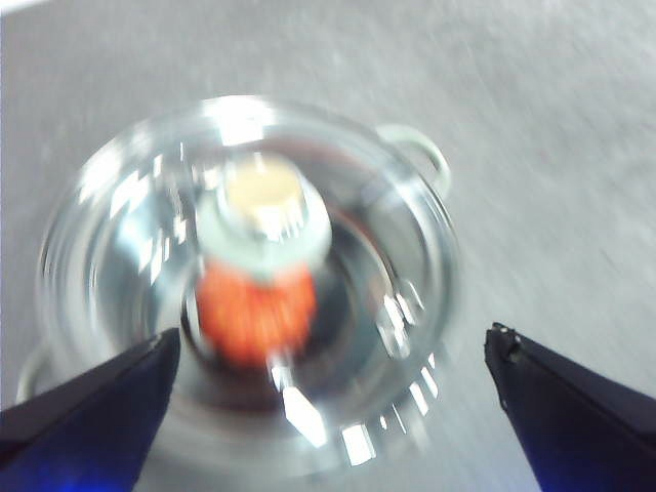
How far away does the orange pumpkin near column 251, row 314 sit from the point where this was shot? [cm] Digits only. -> 30.0
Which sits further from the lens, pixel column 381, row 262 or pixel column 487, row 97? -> pixel column 487, row 97
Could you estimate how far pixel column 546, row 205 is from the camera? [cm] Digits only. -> 49.2
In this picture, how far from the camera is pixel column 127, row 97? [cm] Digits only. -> 50.6
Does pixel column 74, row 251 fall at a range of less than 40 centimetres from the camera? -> yes
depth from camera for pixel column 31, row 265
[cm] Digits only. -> 41.1
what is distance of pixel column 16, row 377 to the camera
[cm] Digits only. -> 36.6
